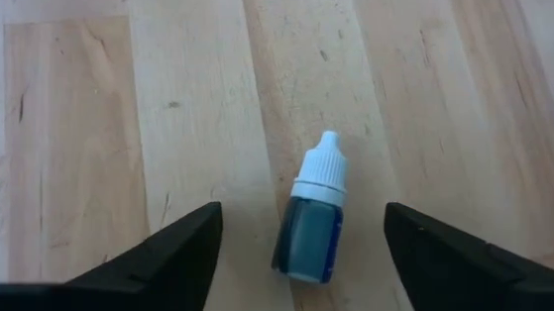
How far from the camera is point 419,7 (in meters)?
0.133

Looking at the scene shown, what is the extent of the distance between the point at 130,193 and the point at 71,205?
0.060 feet

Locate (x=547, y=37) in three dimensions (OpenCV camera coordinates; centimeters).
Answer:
(11.8, -5.2, 13.9)

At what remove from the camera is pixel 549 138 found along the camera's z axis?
0.130m

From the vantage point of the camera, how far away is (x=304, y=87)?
0.393 feet

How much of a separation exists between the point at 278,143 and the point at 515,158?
0.095 meters

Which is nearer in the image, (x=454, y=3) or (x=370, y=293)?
(x=370, y=293)

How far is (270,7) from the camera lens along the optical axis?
0.124m

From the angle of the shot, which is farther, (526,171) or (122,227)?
(526,171)

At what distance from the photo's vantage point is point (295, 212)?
9.7cm

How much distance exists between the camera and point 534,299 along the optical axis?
0.173 ft

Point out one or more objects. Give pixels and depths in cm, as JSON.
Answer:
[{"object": "small blue dropper bottle", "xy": [311, 225], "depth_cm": 9.4}]

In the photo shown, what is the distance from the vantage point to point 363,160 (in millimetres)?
117

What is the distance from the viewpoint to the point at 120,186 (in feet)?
0.344

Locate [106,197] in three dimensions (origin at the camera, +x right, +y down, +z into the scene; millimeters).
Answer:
(-55, 14, 104)

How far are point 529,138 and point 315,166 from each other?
3.74 inches

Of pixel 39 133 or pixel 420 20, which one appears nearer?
pixel 39 133

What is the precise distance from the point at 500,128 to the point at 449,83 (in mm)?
27
